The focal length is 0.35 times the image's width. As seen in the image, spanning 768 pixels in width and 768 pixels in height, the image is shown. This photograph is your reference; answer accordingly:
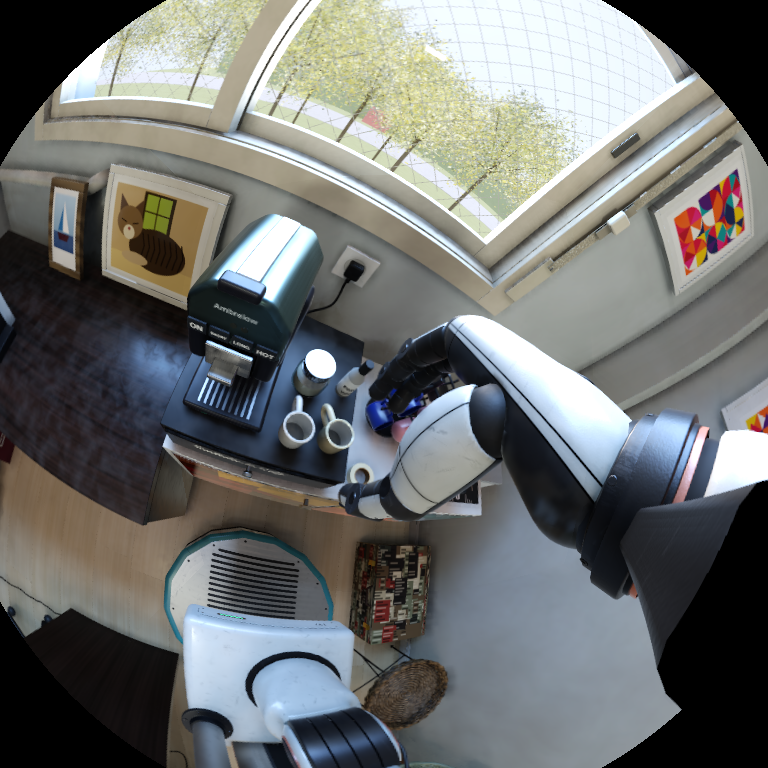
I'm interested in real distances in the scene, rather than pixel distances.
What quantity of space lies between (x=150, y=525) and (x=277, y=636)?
0.916m

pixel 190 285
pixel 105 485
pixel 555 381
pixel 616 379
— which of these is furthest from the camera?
pixel 616 379

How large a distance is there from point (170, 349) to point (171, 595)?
79.2cm

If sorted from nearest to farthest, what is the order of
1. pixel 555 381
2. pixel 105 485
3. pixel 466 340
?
pixel 555 381 → pixel 466 340 → pixel 105 485

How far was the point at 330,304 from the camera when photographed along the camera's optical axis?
0.611 m

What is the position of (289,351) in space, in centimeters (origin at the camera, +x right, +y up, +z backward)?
(-18.7, 6.4, -50.2)

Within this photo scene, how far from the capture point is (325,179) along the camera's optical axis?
0.371 m

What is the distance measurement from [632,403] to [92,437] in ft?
4.839

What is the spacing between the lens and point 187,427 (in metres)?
0.335

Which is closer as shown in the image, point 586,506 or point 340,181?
point 586,506

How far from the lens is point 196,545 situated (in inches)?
24.03

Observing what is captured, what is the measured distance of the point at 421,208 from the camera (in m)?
0.470

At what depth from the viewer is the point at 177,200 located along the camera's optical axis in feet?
1.150

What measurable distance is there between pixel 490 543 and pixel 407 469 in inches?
43.74

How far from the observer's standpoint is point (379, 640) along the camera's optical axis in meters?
0.779

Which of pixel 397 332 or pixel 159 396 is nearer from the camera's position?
pixel 159 396

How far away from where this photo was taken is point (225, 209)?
39.6cm

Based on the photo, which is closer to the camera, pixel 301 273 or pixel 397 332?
pixel 301 273

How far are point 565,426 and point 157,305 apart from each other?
82.4cm

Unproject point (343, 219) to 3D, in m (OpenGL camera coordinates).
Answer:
(-0.081, 0.329, -0.459)

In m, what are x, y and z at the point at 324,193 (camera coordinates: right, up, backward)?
(-0.110, 0.351, -0.395)

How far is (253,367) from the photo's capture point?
11.63 inches

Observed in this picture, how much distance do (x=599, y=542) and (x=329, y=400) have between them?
1.604ft
